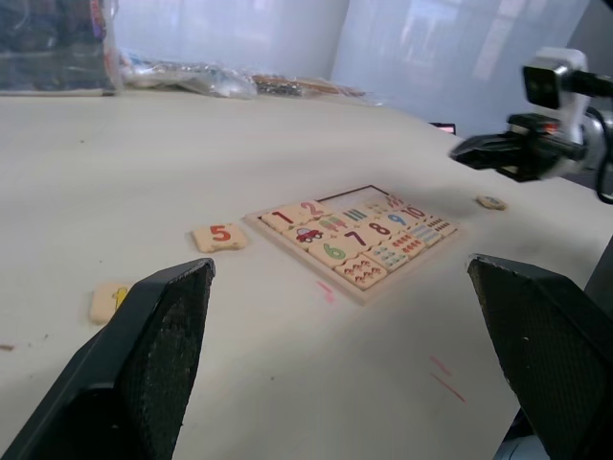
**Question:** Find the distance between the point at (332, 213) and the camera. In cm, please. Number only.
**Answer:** 35.8

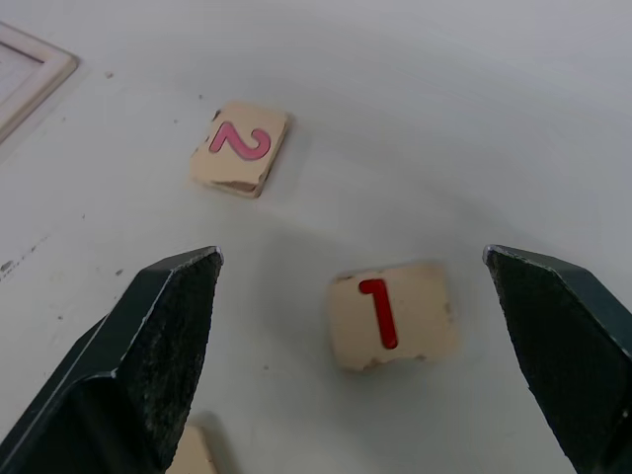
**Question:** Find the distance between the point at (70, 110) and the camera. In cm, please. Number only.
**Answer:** 15.2

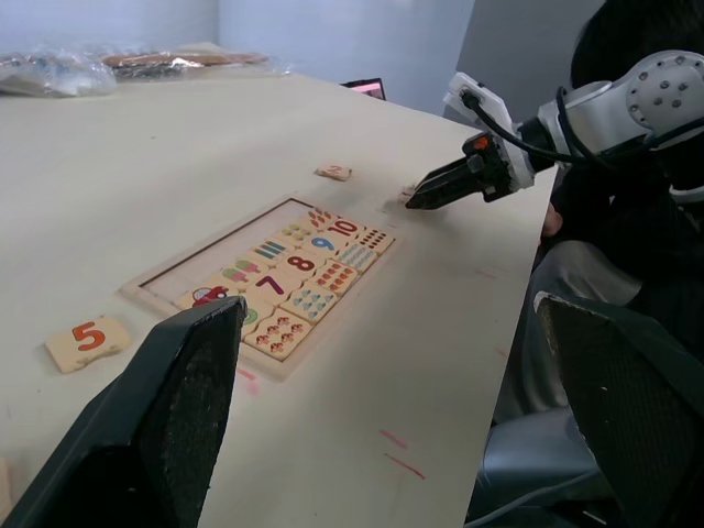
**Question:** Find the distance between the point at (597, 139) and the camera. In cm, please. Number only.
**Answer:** 34.4

